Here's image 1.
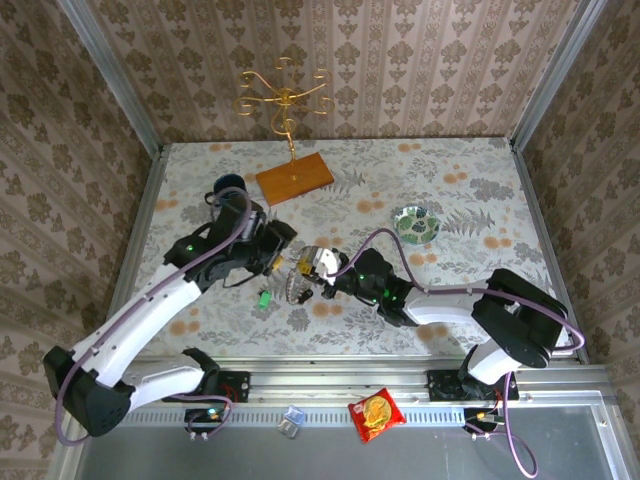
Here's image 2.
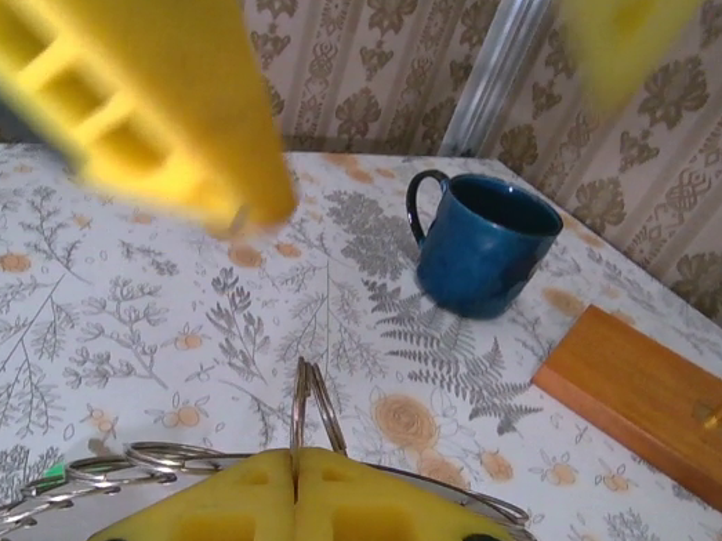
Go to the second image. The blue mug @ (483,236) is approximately 4.6 in in width.
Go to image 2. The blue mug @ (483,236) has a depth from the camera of 14.8 in.
